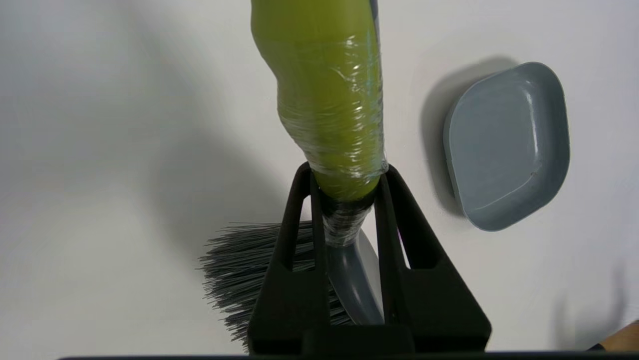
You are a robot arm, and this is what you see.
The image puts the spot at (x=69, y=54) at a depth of 18.2 cm.
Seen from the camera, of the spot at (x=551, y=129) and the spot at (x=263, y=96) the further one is the spot at (x=551, y=129).
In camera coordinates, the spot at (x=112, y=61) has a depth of 19.0 cm.
